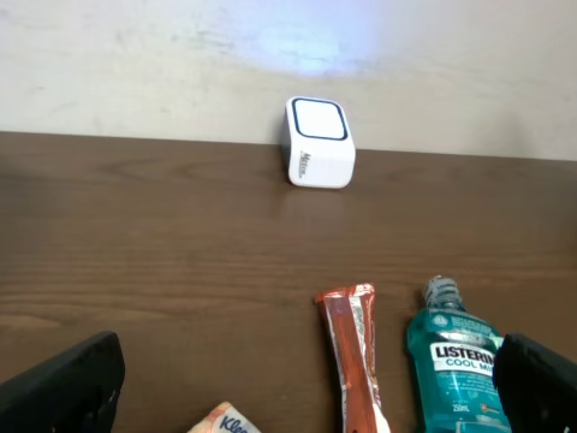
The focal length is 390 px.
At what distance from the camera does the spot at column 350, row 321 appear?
around 12.1 inches
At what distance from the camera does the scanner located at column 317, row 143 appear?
around 19.9 inches
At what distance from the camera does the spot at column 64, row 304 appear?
around 12.1 inches
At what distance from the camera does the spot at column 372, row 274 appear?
around 15.6 inches
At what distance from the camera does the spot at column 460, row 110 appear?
around 27.0 inches
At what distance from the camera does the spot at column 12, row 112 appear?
around 20.5 inches
